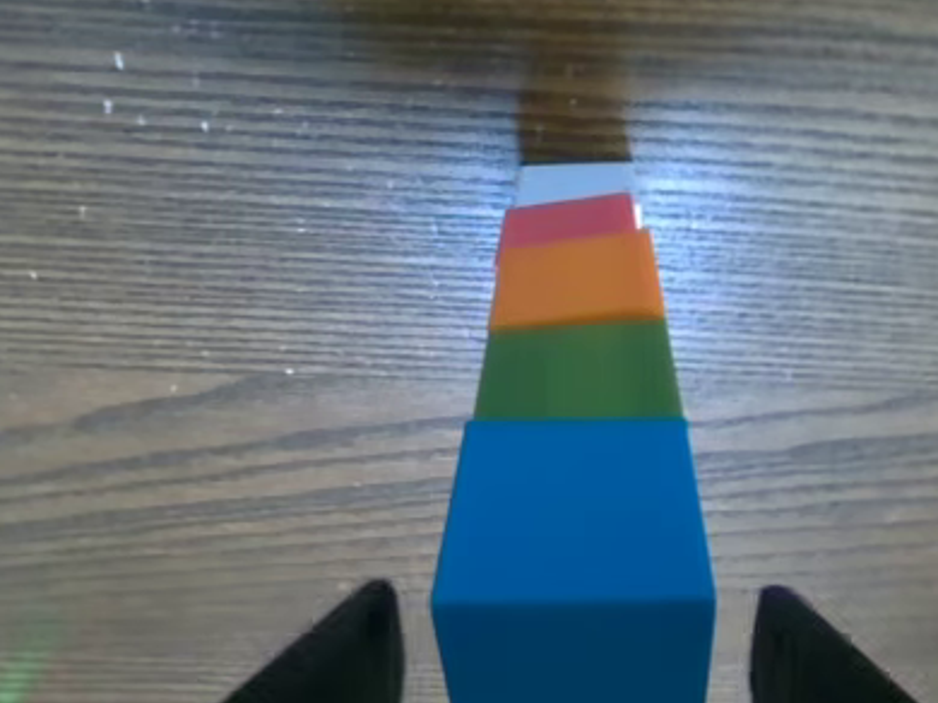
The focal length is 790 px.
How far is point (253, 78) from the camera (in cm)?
16.8
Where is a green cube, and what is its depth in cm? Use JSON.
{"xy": [578, 371], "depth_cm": 10.5}
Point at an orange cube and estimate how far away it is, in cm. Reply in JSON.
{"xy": [573, 280], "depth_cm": 12.8}
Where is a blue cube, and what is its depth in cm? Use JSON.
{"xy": [573, 591], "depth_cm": 7.7}
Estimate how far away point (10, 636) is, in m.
0.266
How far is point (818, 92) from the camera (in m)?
0.171
